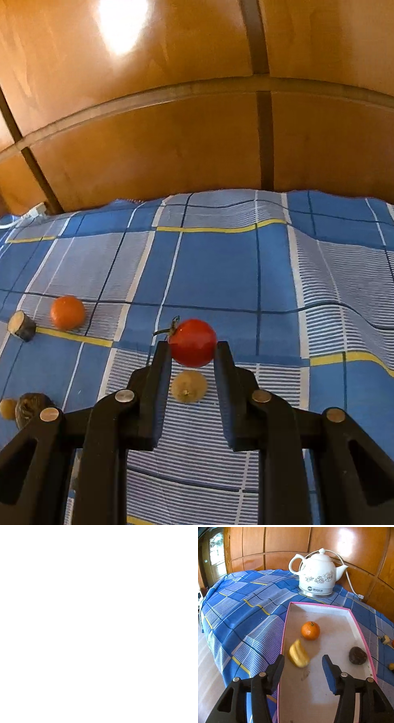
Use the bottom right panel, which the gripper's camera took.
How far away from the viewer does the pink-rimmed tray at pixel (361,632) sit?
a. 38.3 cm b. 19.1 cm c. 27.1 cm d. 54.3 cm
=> b
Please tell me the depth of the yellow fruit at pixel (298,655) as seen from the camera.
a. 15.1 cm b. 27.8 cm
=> a
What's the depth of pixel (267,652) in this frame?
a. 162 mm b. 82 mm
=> a
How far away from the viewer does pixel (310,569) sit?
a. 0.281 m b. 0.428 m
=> a
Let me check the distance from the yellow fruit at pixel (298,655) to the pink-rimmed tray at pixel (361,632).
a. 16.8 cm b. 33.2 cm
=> a
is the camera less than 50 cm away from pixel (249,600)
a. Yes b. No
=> a
